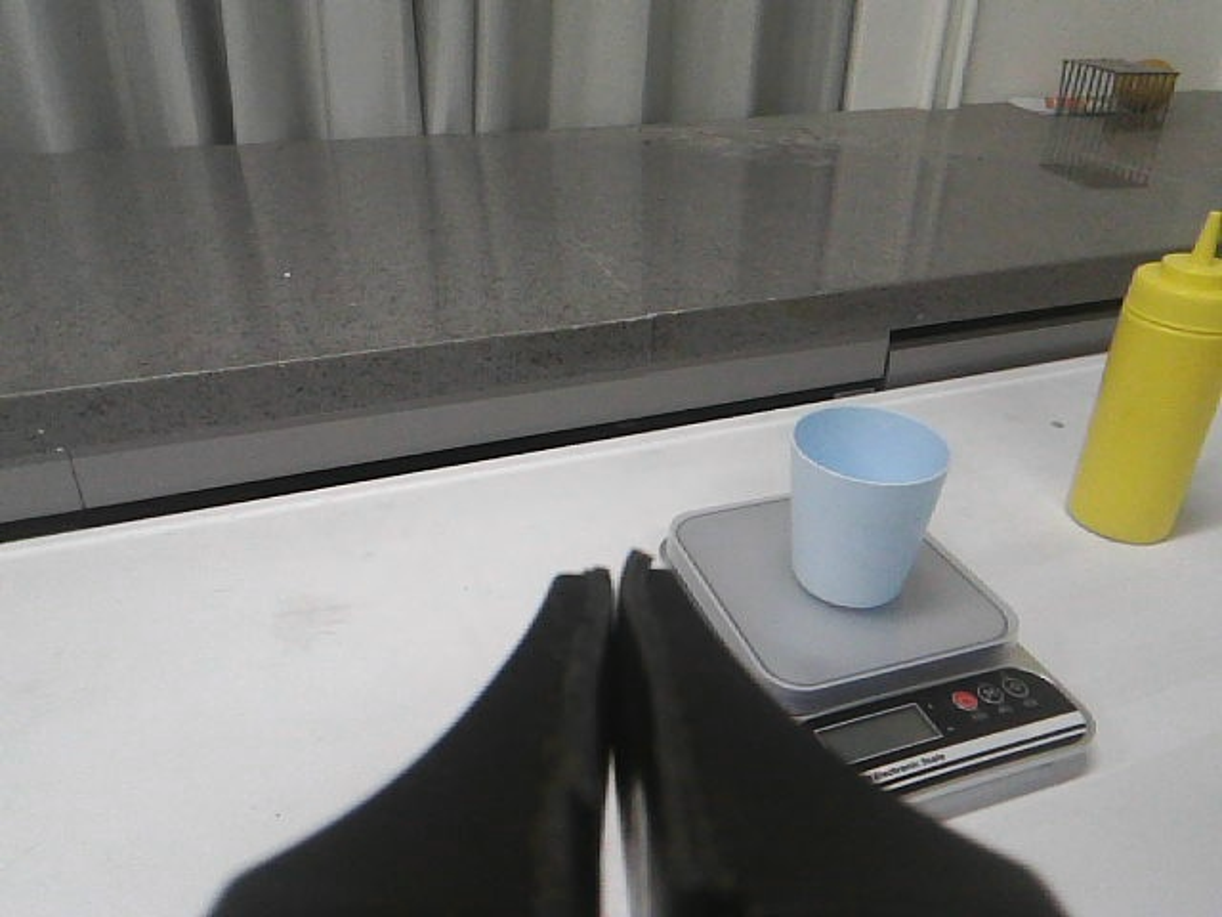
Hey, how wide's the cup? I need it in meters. Approximately 0.065 m.
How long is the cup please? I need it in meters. Approximately 0.101 m.
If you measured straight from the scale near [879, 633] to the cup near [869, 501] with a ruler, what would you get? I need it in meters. Approximately 0.076 m.
